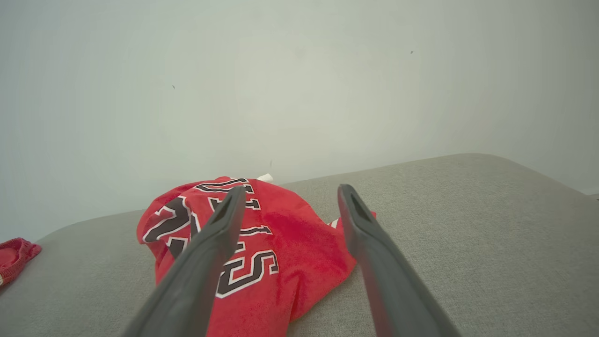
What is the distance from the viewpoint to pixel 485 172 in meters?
0.365

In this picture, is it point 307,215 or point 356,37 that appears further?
point 356,37

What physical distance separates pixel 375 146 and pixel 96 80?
74.0 centimetres

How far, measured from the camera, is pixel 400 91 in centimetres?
53.8

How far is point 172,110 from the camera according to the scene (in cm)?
57.8

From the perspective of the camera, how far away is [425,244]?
24.8 centimetres

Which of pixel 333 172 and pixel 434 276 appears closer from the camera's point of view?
pixel 434 276

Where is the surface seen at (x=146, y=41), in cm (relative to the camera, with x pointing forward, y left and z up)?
(51.7, 36.9, 34.4)

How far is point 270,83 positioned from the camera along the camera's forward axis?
0.543 m

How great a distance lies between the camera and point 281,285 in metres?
0.193

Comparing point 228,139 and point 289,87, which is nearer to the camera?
point 289,87

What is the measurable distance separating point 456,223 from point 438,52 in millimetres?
433

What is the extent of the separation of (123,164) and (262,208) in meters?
0.624

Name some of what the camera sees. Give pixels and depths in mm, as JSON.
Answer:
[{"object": "garment", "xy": [290, 243], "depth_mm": 225}]

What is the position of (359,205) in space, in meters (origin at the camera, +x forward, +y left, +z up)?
(0.093, -0.023, -0.008)

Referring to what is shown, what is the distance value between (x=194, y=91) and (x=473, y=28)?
65.4 centimetres

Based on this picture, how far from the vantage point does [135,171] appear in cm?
65.1

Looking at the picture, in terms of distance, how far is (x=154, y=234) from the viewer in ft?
0.665
